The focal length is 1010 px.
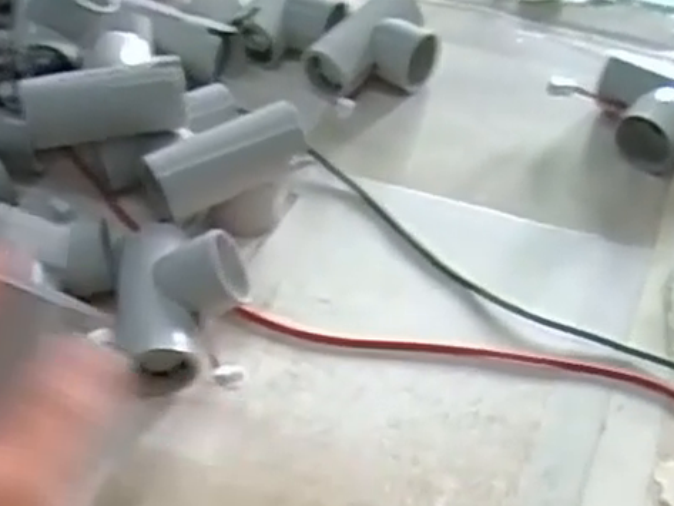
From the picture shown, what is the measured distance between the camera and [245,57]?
23.74 inches

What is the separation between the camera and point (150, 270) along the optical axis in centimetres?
45.7

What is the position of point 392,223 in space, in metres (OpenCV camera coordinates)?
(0.029, -0.015, 0.514)

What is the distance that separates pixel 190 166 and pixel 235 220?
0.131 ft

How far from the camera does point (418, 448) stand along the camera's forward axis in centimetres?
42.6

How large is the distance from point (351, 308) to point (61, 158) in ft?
0.624

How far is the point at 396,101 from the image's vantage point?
58.3cm

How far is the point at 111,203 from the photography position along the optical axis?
534mm

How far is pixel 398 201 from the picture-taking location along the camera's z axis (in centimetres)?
52.3

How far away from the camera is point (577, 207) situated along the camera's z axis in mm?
513

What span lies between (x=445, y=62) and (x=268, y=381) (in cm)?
23.7

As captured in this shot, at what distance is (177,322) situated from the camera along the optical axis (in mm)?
448

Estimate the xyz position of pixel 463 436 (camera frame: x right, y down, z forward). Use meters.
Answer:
(0.054, 0.079, 0.429)

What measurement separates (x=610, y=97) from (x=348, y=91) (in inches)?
5.70

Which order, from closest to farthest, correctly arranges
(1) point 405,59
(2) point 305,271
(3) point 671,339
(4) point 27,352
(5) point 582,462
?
1. (4) point 27,352
2. (5) point 582,462
3. (3) point 671,339
4. (2) point 305,271
5. (1) point 405,59

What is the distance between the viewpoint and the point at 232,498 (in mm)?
417

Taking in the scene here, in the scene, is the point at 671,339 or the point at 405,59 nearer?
the point at 671,339

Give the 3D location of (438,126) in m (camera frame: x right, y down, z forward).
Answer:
(0.057, -0.071, 0.566)

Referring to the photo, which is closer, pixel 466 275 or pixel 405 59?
pixel 466 275

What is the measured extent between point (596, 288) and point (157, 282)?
8.02 inches

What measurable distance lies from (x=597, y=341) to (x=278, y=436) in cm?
15.1

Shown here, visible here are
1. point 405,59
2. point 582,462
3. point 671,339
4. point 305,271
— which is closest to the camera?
point 582,462

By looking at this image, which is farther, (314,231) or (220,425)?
(314,231)
